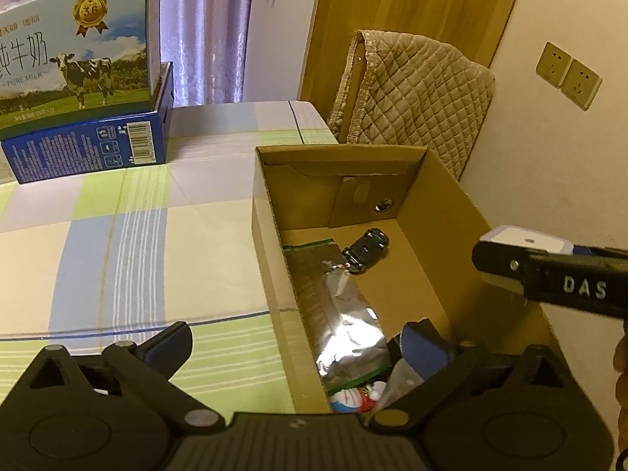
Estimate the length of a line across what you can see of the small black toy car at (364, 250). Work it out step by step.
Actual size ≈ 4.0 cm
Endpoints: (356, 240), (375, 264)
Size in pixels = √((375 - 356)² + (264 - 240)²) = 31 px
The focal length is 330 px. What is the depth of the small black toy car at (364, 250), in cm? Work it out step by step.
Distance from the camera = focal length × actual size / size in pixels = 330 × 4.0 / 31 = 42.6 cm
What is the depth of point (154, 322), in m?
0.320
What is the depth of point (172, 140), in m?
0.515
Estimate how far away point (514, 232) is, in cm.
18.8
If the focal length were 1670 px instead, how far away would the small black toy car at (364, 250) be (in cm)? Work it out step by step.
Distance from the camera = focal length × actual size / size in pixels = 1670 × 4.0 / 31 = 215.5 cm
